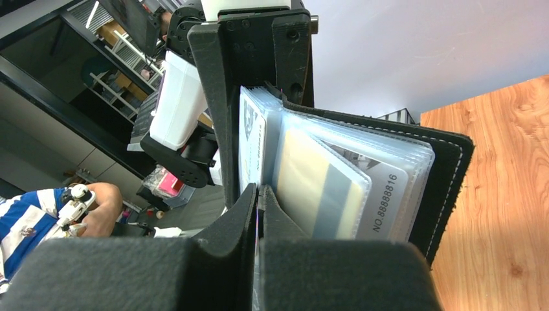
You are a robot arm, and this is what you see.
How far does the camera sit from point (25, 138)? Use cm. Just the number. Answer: 367.5
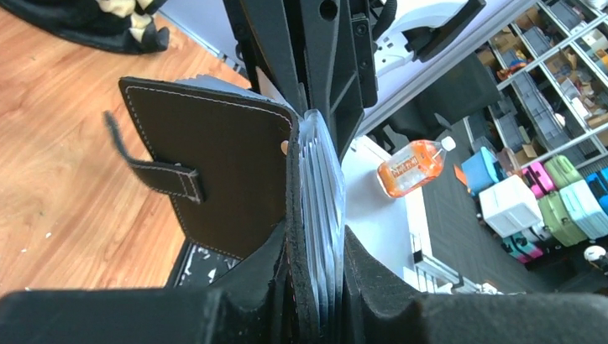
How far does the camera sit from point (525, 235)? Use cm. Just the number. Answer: 364.6
